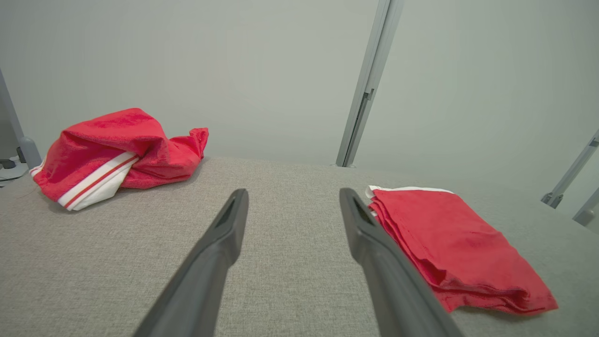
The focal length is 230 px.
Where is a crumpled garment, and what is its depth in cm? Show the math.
Location: (112, 155)
Edges: (109, 114), (129, 188)
Size in the image = sqrt((129 - 109)**2 + (188 - 114)**2) = 77 px
Actual size ~ 9.5 cm
Distance from the camera = focal length * actual size / size in the image = 230 * 9.5 / 77 = 28.4 cm
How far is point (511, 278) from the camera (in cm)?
21.4
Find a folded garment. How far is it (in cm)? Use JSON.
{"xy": [449, 244], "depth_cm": 24.8}
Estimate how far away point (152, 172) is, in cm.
30.0
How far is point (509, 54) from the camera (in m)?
0.687
